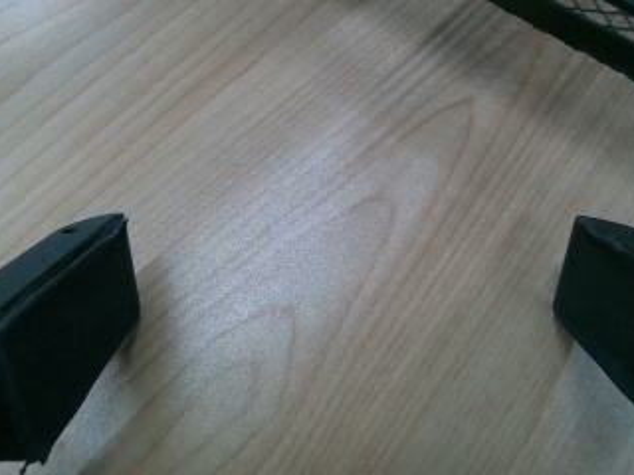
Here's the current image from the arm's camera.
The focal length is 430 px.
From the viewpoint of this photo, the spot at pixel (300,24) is 169 millimeters away.
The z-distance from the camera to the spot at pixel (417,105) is 157 millimeters.
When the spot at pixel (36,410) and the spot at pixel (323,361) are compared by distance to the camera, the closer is the spot at pixel (36,410).
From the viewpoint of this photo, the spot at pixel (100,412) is 116 millimeters away.
